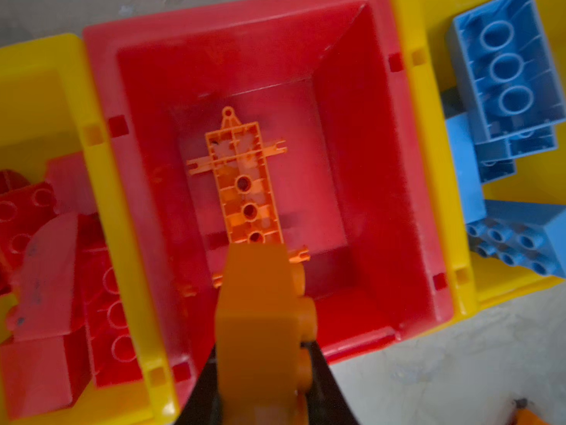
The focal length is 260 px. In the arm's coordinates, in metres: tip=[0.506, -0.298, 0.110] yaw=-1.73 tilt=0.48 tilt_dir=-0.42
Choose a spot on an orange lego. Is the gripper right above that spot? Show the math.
Orange lego: at (266, 314)
Going straight down, the gripper lands at: (265, 335)
Offset right in the image ~ -0.005 m
Offset up in the image ~ 0.024 m
Image right, in the arm's axes = (cos(yaw), sin(yaw)) = (cos(-1.73), sin(-1.73)) = (-0.159, -0.987)
Image up, in the arm's axes = (-sin(yaw), cos(yaw)) = (0.987, -0.159)
Move = offset right * image right + offset up * image up = -0.005 * (-0.159, -0.987) + 0.024 * (0.987, -0.159) = (0.024, 0.001) m
New position = tip + move = (0.506, -0.298) + (0.024, 0.001) = (0.530, -0.297) m
Length of the move = sqrt(0.024**2 + 0.001**2) = 0.024 m
Lined up (within 0.02 m)? 0.024 >= 0.02, so no
